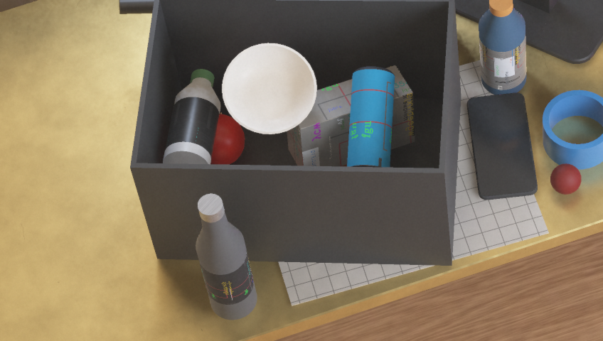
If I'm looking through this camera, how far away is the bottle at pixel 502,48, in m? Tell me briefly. I'd say 2.92 metres.
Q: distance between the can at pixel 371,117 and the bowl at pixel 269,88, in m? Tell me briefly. Somewhere around 0.14 metres.
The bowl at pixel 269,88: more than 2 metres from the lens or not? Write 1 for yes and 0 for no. 1
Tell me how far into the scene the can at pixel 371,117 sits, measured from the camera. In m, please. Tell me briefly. Around 2.80 metres.
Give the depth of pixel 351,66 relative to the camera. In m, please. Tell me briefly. I'd estimate 2.97 metres.
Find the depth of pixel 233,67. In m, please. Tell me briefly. It's 2.83 metres away.
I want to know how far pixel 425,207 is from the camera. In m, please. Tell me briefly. Roughly 2.76 metres from the viewpoint.
